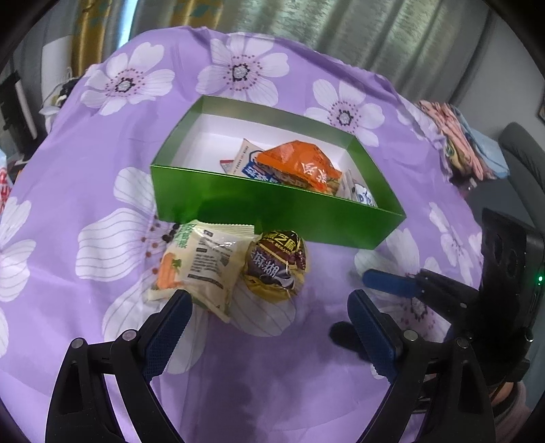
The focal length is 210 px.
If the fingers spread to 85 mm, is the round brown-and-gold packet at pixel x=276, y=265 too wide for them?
No.
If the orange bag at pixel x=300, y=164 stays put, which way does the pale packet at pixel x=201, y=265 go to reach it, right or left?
Right.
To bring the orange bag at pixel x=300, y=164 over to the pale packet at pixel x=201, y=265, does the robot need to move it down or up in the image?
Down.
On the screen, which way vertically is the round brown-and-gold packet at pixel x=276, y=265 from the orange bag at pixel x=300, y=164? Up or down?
Down.
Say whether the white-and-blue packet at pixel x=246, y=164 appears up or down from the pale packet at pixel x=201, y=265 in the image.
Up.
